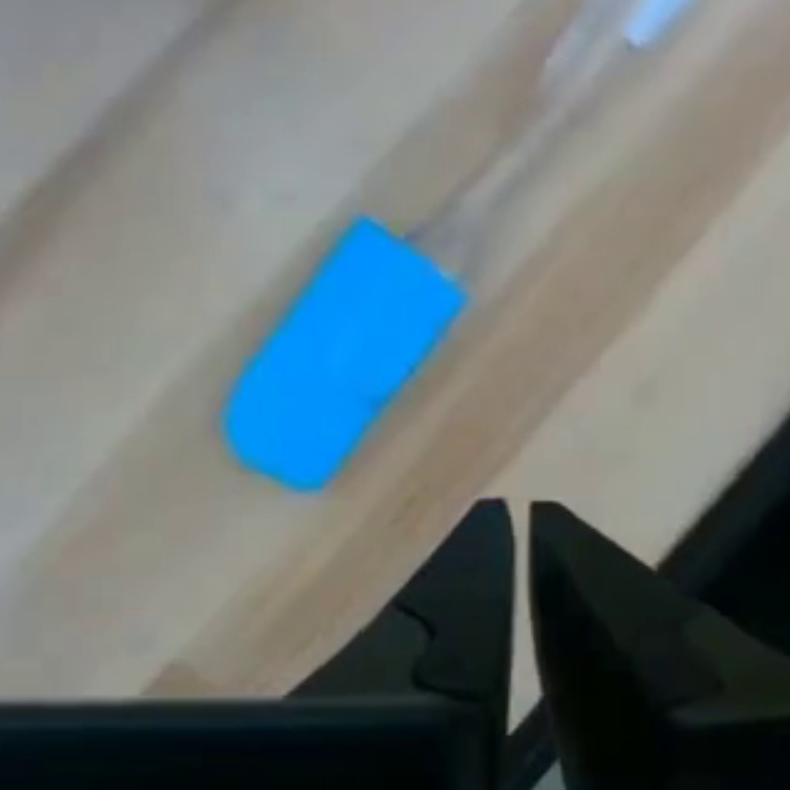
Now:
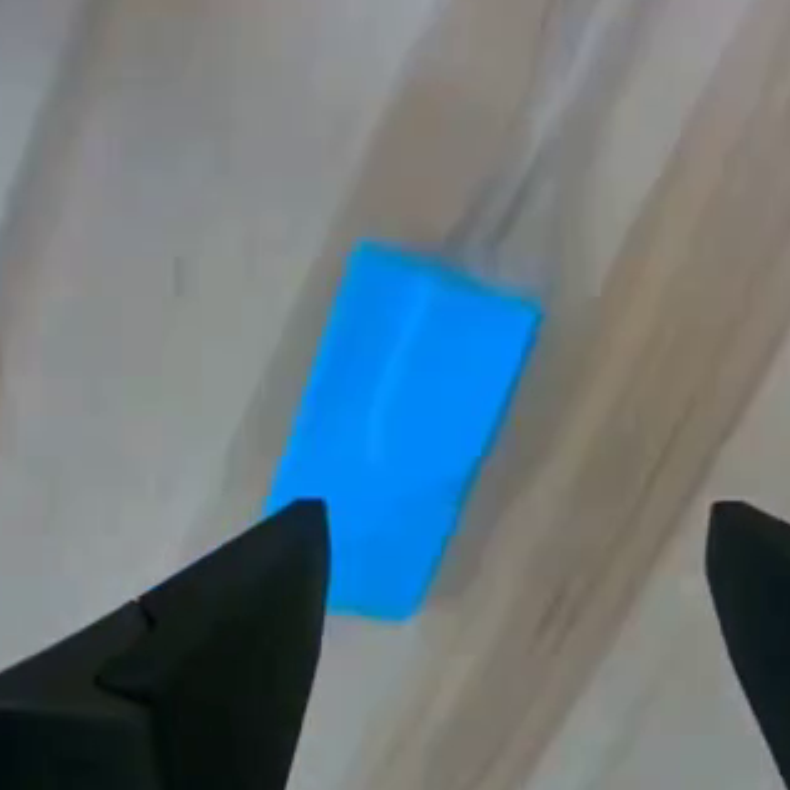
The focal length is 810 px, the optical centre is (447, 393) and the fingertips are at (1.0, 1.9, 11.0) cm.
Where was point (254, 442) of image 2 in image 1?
[231, 344]
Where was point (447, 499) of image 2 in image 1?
[364, 411]
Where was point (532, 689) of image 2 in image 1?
[378, 565]
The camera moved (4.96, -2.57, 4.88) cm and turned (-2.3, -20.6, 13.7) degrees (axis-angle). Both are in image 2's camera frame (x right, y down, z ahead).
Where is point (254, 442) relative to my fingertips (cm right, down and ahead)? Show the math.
Match in image 1: (231, 344)
Lens distortion: small
Corrected for the turn = (231, 344) rotated by (2.3, 20.6, -13.7) degrees = (515, 330)
Disparity in x = 515 - 254 = 261 px
Pixels from centre = 515 - 447 = 68 px
Depth = (focal length * move right - pixels from centre * move ahead) / disparity = (810 * 4.96 - 68 * 4.88) / 261 = (4017.6 - 331.84) / 261 = 3685.76 / 261 = 14.1 cm
Right of the camera = (x - centre x) * depth / focal length = (254 - 447) * 14.1 / 810 = -3.4 cm
Down from the camera = (y - centre y) * depth / focal length = (442 - 393) * 14.1 / 810 = 0.9 cm
From the fingertips = (right, down, depth) - fingertips = (-3.4, 0.9, 14.1) - (1.0, 1.9, 11.0) = (-4.4, -1.0, 3.1) cm
Between the fingers? no
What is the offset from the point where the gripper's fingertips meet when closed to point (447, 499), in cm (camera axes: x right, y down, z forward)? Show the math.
Match in image 1: (364, 411)
Lens distortion: small
Corrected for the turn = (364, 411) rotated by (2.3, 20.6, -13.7) degrees = (660, 362)
Disparity in x = 660 - 447 = 213 px
Pixels from centre = 660 - 447 = 213 px
Depth = (focal length * move right - pixels from centre * move ahead) / disparity = (810 * 4.96 - 213 * 4.88) / 213 = (4017.6 - 1039.44) / 213 = 2978.16 / 213 = 14.0 cm
Right of the camera = (x - centre x) * depth / focal length = (447 - 447) * 14.0 / 810 = 0.0 cm
Down from the camera = (y - centre y) * depth / focal length = (499 - 393) * 14.0 / 810 = 1.8 cm
From the fingertips = (right, down, depth) - fingertips = (0.0, 1.8, 14.0) - (1.0, 1.9, 11.0) = (-1.0, -0.1, 3.0) cm
Between the fingers? no
